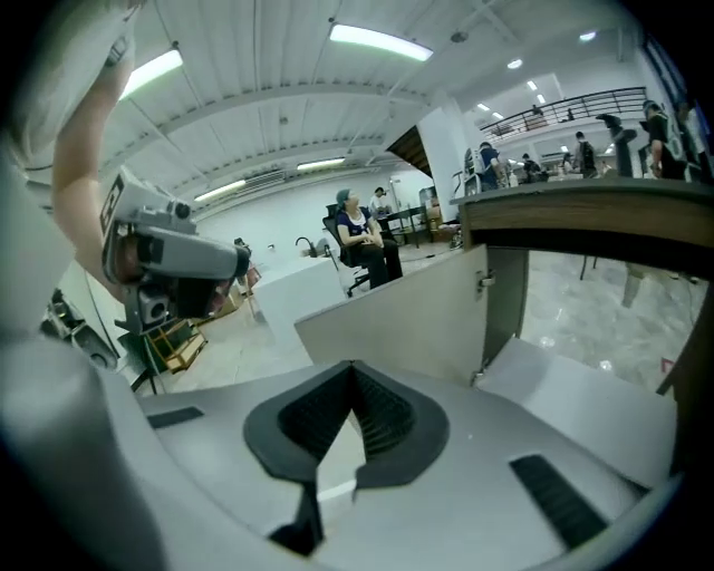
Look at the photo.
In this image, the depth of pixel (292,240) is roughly 168.7 inches.
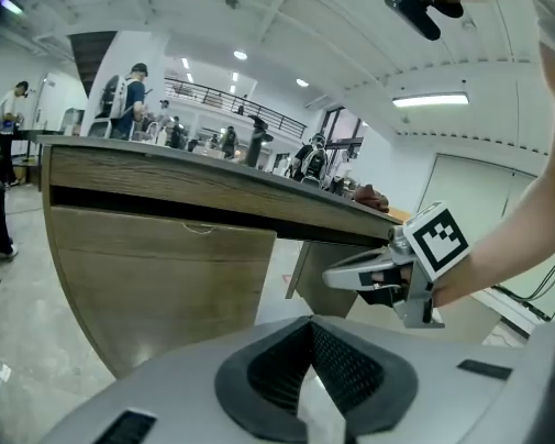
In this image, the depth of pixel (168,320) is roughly 10.4 inches.
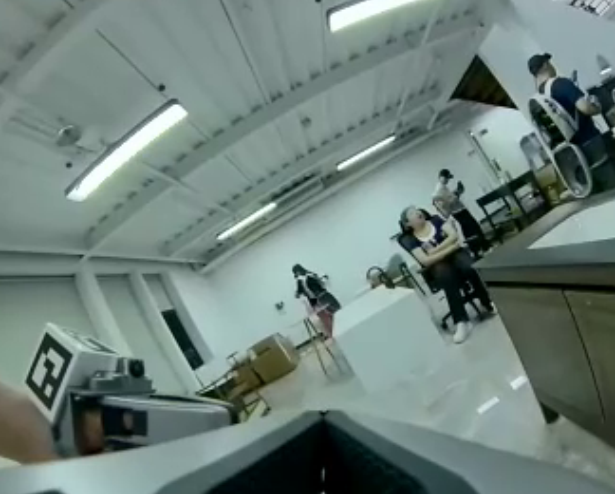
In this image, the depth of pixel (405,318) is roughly 83.8 inches.
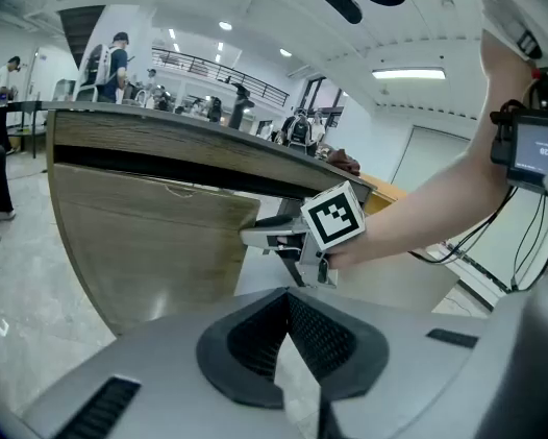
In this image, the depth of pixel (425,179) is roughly 98.3 inches.
